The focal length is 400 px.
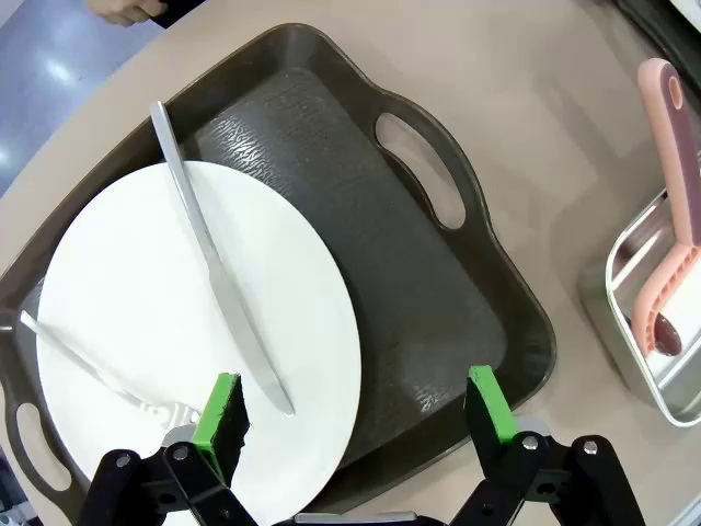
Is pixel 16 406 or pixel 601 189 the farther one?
pixel 16 406

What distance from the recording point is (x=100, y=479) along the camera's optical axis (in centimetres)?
7.7

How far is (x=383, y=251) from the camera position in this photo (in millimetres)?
241

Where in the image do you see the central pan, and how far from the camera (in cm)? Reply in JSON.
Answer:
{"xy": [628, 353], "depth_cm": 17.4}

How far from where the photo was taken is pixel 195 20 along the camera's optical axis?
11.40 inches

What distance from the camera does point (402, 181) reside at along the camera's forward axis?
0.801 ft

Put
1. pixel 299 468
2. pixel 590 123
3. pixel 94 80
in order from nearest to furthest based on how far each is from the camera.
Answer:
pixel 299 468
pixel 590 123
pixel 94 80

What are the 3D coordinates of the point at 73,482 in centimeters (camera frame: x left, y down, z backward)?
(23.8, 18.4, -24.8)

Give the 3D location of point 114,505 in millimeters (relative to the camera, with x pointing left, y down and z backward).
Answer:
(55, 55, -69)

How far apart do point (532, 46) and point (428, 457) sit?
0.294 m

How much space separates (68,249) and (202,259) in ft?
0.387

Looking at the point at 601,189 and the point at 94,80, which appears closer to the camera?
the point at 601,189

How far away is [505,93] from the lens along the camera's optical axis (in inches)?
9.72

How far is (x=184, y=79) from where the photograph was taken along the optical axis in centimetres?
28.2

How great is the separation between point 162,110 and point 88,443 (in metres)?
0.249

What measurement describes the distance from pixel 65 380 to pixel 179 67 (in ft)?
0.883

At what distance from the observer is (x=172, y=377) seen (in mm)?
236

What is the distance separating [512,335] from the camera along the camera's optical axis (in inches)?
8.71
